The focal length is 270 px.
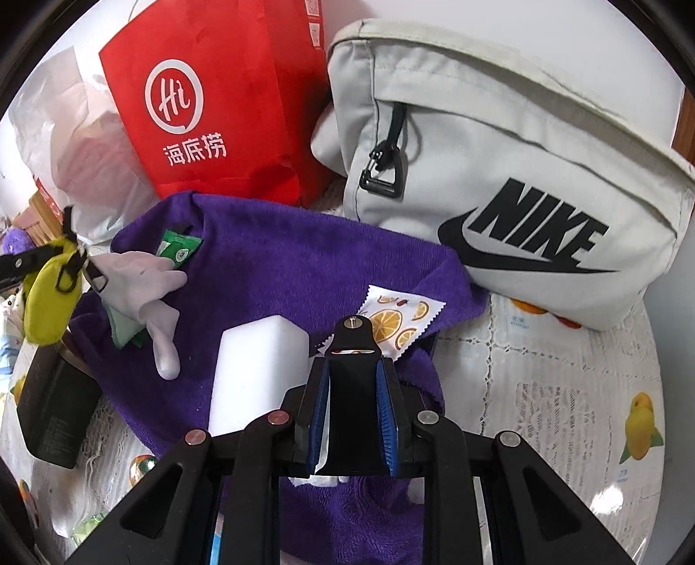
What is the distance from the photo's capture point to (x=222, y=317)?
0.199 metres

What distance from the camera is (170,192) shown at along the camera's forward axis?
0.927 feet

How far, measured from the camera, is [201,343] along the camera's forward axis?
0.606 feet

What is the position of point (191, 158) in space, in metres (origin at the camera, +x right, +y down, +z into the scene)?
(-0.165, -0.133, 0.232)

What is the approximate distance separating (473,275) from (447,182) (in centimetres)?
7.1

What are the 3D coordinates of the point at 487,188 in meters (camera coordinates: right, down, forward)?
(0.081, -0.056, 0.137)

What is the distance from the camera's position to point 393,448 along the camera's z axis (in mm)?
66

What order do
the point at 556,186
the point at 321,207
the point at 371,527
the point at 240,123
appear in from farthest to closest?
the point at 321,207, the point at 240,123, the point at 556,186, the point at 371,527

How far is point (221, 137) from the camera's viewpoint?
20.6 centimetres

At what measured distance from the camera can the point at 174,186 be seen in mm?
272

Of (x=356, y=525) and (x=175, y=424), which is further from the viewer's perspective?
(x=175, y=424)

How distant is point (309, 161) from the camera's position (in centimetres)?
24.1

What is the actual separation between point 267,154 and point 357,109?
0.305 feet

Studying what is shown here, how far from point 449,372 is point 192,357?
0.186 meters

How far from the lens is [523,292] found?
172 millimetres

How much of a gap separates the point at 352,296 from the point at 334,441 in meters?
0.114

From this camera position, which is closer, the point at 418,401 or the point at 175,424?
the point at 418,401

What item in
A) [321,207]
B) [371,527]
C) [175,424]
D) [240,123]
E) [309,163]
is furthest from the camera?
[321,207]

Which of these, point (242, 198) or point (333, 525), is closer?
point (333, 525)

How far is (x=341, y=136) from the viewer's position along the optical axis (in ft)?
0.622

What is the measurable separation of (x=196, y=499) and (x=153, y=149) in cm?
33.8

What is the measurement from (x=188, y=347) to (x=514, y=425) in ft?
0.793

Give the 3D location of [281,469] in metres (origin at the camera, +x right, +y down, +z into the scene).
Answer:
(-0.019, 0.053, 0.062)
